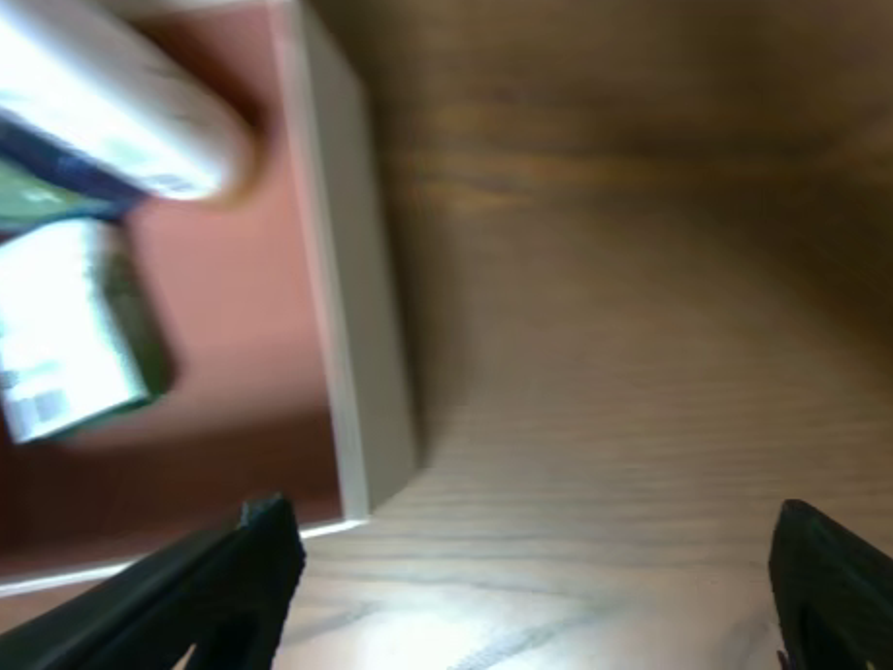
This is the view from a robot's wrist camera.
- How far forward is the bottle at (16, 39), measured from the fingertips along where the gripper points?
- 3.9 inches
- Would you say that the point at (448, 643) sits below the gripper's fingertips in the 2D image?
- yes
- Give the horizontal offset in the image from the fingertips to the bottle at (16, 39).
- left 5.1 inches
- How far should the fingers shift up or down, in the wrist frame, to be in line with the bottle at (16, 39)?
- up 2.7 inches
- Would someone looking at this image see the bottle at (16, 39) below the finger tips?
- no
